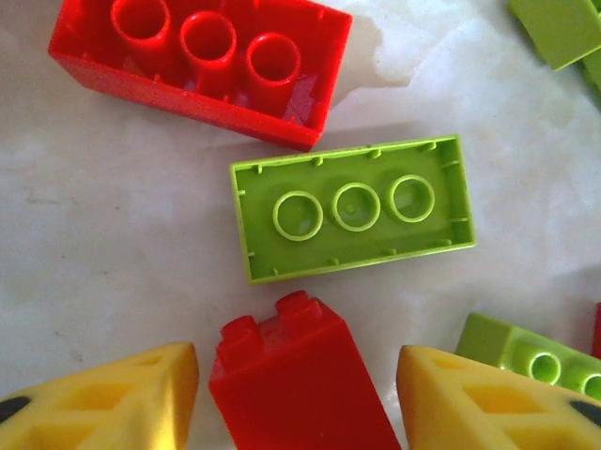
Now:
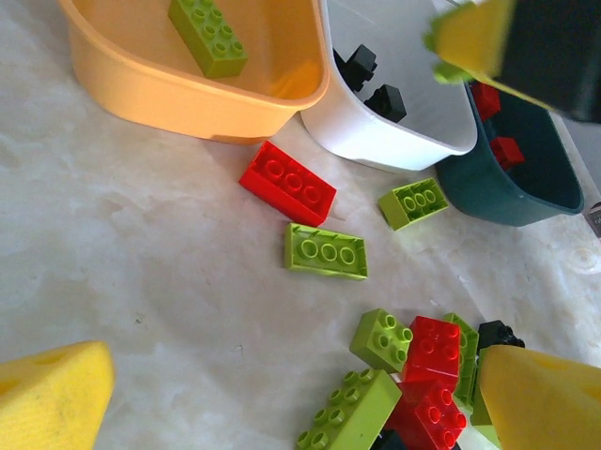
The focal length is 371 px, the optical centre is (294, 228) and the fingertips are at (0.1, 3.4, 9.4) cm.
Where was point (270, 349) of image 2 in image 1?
out of view
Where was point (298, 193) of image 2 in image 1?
[228, 72]
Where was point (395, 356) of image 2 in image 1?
out of view
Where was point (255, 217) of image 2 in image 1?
[161, 158]
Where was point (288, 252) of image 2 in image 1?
[241, 245]
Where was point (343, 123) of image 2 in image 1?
out of view
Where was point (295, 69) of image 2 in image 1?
out of view
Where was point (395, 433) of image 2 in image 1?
out of view
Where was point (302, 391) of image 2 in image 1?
out of view
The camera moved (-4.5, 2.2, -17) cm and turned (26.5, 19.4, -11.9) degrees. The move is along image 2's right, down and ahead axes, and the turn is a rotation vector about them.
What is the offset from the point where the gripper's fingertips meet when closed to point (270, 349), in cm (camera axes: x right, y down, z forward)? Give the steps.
In image 1: out of view, so can't triangulate
Estimated depth ≈ 22.4 cm
Right of the camera = (x − centre x) × depth ÷ focal length = (270 − 294) × 22.4 ÷ 371 = -1.4 cm
Down from the camera = (y − centre y) × depth ÷ focal length = (349 − 228) × 22.4 ÷ 371 = 7.3 cm
Offset = (right, down, depth) − fingertips = (-1.4, 7.3, 22.4) − (0.1, 3.4, 9.4) = (-1.5, 3.9, 13.0) cm
Is that point where the fingertips would close? no
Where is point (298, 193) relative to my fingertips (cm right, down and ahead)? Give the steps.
In image 1: (228, 72)
Lens distortion: small
Corrected for the turn = (228, 72) rotated by (-26.5, -19.4, 11.9) degrees = (114, 222)
Disparity in x = 114 − 298 = -184 px
Pixels from centre = 114 − 294 = -180 px
Depth = (focal length × move right − pixels from centre × move ahead) ÷ disparity = (371 × (-4.5) − (-180) × (-17)) ÷ (-184) = (-1669.5 − 3060) ÷ (-184) = -4729.5 ÷ (-184) = 25.7 cm
Right of the camera = (x − centre x) × depth ÷ focal length = (298 − 294) × 25.7 ÷ 371 = 0.3 cm
Down from the camera = (y − centre y) × depth ÷ focal length = (193 − 228) × 25.7 ÷ 371 = -2.4 cm
Offset = (right, down, depth) − fingertips = (0.3, -2.4, 25.7) − (0.1, 3.4, 9.4) = (0.2, -5.8, 16.3) cm
Is that point where the fingertips would close? no
